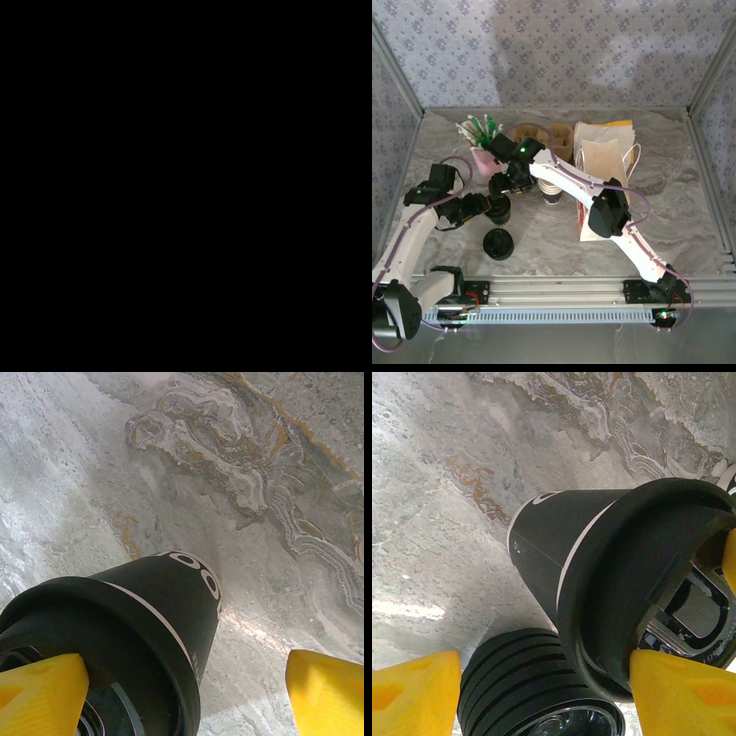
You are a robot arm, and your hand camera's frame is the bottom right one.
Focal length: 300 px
Question: does the gripper's pointing line pass within 20 millimetres of the takeout coffee at (596,570)
Return a boolean.
Answer: False

Question: How far is the takeout coffee at (596,570) beyond where the jaws currently end, along the gripper axis?
Answer: 13 millimetres

